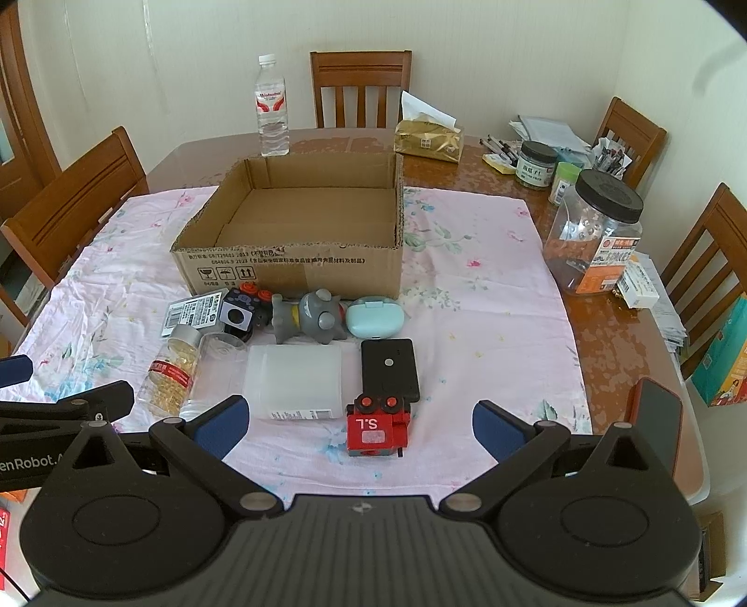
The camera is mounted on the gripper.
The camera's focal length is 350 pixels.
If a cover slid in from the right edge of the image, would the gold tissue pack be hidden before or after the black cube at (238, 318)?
Before
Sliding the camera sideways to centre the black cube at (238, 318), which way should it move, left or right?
Left
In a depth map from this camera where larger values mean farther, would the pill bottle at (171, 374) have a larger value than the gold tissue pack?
No
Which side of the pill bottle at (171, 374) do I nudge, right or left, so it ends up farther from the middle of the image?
Right
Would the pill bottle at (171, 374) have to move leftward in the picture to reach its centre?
No
